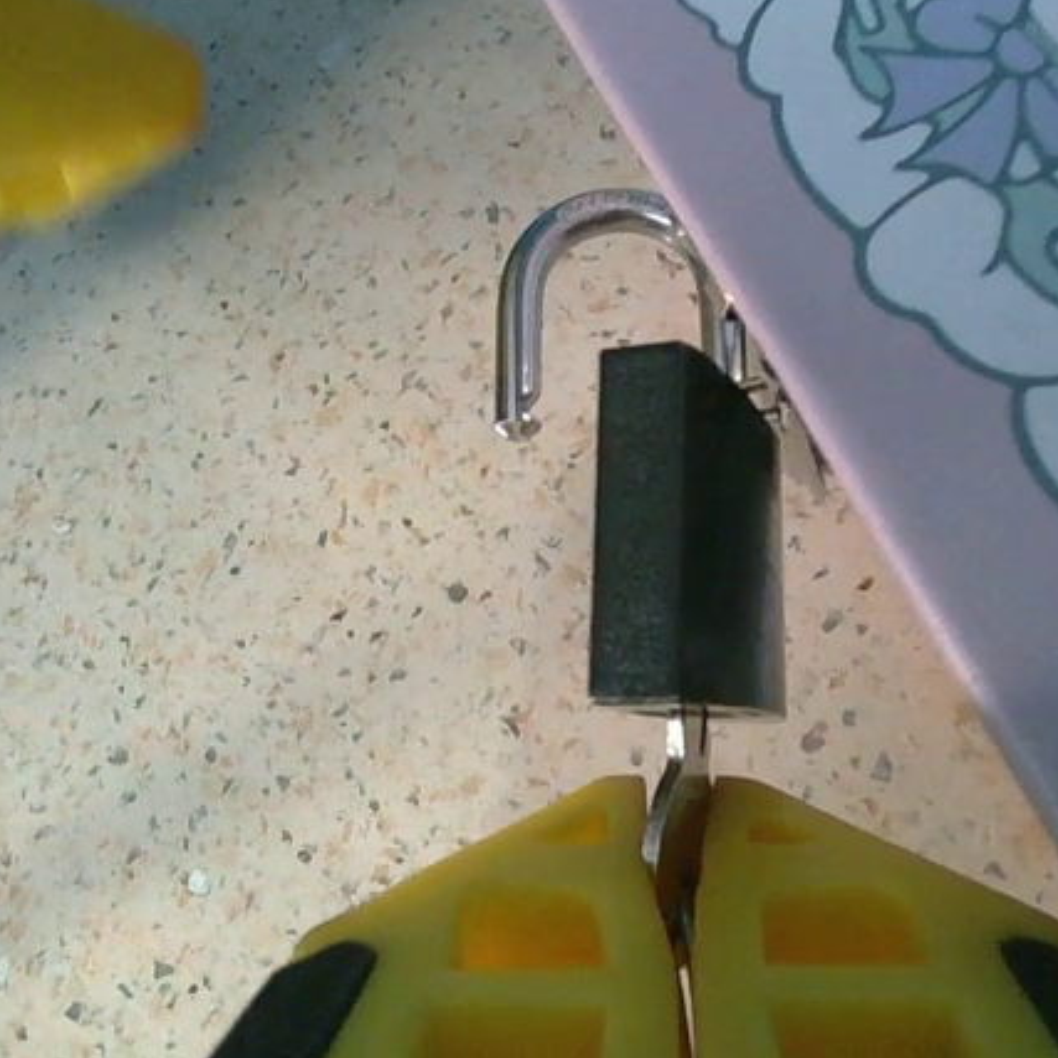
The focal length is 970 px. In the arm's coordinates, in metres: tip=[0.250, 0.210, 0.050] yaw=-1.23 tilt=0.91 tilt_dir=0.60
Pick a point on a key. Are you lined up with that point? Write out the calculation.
Key: pixel (677, 796)
Spot straight below the gripper: (778, 851)
Offset right in the picture ~ 0.004 m
Offset up in the picture ~ 0.003 m
Picture right, in the arm's axes = (cos(yaw), sin(yaw)) = (cos(-1.23), sin(-1.23)) = (0.334, -0.942)
Picture up, in the arm's axes = (-sin(yaw), cos(yaw)) = (0.942, 0.334)
Move = offset right * picture right + offset up * picture up = 0.004 * (0.334, -0.942) + 0.003 * (0.942, 0.334) = (0.004, -0.003) m
New position = tip + move = (0.250, 0.210) + (0.004, -0.003) = (0.254, 0.207) m
Length of the move = sqrt(0.004**2 + (-0.003)**2) = 0.005 m
Lined up (within 0.02 m)? 0.005 < 0.02, so yes
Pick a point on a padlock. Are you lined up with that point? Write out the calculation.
Padlock: pixel (685, 531)
Spot straight below the gripper: (778, 851)
Offset right in the picture ~ 0.009 m (measured parallel to the ground, though from here the point appears left of the landing spot)
Offset up in the picture ~ 0.021 m
Picture right, in the arm's axes = (cos(yaw), sin(yaw)) = (cos(-1.23), sin(-1.23)) = (0.334, -0.942)
Picture up, in the arm's axes = (-sin(yaw), cos(yaw)) = (0.942, 0.334)
Move = offset right * picture right + offset up * picture up = 0.009 * (0.334, -0.942) + 0.021 * (0.942, 0.334) = (0.023, -0.001) m
New position = tip + move = (0.250, 0.210) + (0.023, -0.001) = (0.273, 0.209) m
Length of the move = sqrt(0.023**2 + (-0.001)**2) = 0.023 m
Lined up (within 0.02 m)? 0.023 >= 0.02, so no
